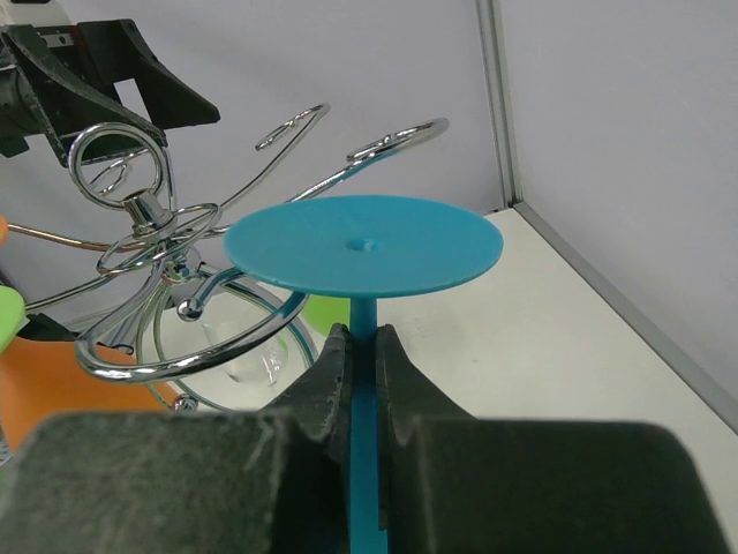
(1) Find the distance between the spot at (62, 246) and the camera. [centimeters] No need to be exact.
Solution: 86cm
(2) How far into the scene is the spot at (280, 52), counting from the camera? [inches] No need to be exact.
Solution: 28in
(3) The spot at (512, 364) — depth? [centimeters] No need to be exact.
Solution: 51cm
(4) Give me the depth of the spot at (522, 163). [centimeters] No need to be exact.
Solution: 79cm
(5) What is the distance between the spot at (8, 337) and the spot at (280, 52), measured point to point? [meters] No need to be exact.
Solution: 0.72m
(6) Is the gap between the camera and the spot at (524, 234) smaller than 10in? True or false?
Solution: false
